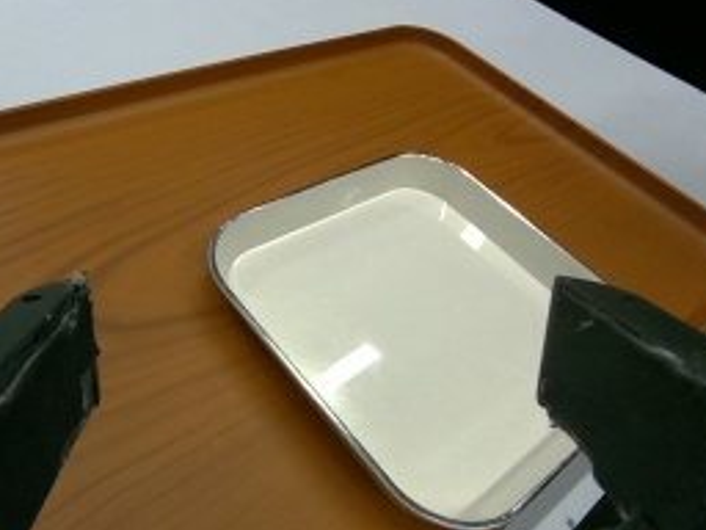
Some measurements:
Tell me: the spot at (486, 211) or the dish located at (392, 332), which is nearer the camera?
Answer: I'd say the dish located at (392, 332).
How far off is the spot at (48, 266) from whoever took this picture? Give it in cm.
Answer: Roughly 22.1 cm.
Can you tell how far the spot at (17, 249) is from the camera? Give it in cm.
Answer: 22.1 cm.
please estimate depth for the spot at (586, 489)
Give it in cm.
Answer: Looks like 22.9 cm.
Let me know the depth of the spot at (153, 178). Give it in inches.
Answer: Close to 10.7 in.
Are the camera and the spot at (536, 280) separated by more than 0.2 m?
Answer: yes
